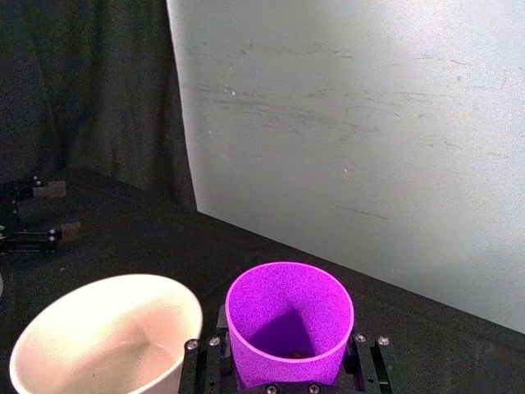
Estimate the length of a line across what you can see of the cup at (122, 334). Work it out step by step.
Actual span ~ 13.5 cm
Opposite edges: (22, 334), (199, 334)
Span in pixels = 199 - 22 = 177 px
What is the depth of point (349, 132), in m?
0.70
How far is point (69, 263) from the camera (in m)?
0.46
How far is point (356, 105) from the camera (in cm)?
67.2
